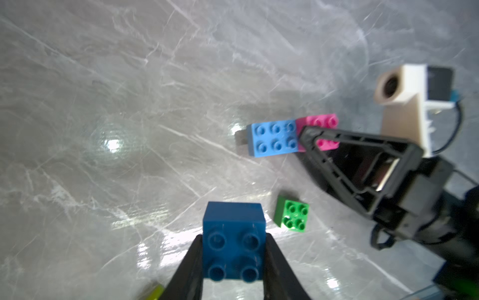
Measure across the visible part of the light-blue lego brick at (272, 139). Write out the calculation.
True size: about 3.2 cm
Endpoints: (270, 122), (274, 154)
Apparent size = sqrt((274 - 270)^2 + (154 - 122)^2) = 32 px
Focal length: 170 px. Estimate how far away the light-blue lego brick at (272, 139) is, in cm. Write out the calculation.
Depth = focal length * true size / apparent size = 170 * 3.2 / 32 = 17.0 cm
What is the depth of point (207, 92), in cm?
19.5
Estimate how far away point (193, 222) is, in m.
0.190
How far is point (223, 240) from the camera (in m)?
0.082
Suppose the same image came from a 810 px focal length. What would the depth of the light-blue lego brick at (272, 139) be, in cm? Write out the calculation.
Depth = focal length * true size / apparent size = 810 * 3.2 / 32 = 81.0 cm
